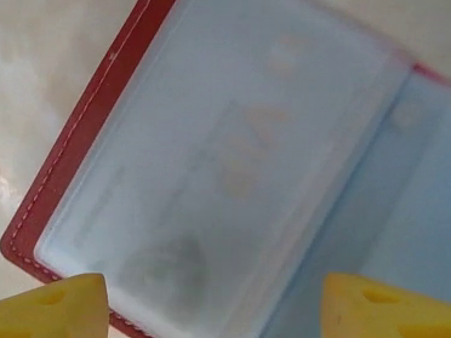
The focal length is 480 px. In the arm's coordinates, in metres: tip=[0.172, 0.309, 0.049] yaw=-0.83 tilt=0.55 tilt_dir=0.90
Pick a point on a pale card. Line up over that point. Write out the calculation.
Pale card: at (176, 208)
Going straight down, the gripper lands at: (226, 263)
Offset right in the picture ~ -0.013 m
Offset up in the picture ~ 0.014 m
Picture right, in the arm's axes = (cos(yaw), sin(yaw)) = (cos(-0.83), sin(-0.83)) = (0.675, -0.738)
Picture up, in the arm's axes = (-sin(yaw), cos(yaw)) = (0.738, 0.675)
Move = offset right * picture right + offset up * picture up = -0.013 * (0.675, -0.738) + 0.014 * (0.738, 0.675) = (0.002, 0.019) m
Target = tip + move = (0.172, 0.309) + (0.002, 0.019) = (0.174, 0.328) m
Distance to move = sqrt(0.002**2 + 0.019**2) = 0.019 m
Lined up already (within 0.02 m)? 0.019 < 0.02, so yes
